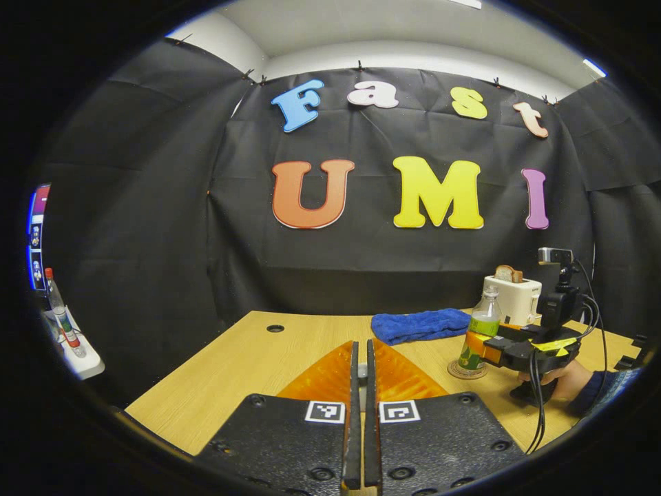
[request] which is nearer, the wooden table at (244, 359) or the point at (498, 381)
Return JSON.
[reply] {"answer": "point at (498, 381)"}
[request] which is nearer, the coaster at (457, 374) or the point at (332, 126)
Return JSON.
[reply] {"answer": "coaster at (457, 374)"}
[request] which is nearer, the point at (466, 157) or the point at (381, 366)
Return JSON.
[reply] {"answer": "point at (381, 366)"}
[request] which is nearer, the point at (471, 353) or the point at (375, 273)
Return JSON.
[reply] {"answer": "point at (471, 353)"}
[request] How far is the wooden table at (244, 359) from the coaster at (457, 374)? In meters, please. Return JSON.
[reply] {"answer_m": 0.455}
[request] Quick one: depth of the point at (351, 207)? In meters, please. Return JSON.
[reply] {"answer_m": 0.754}
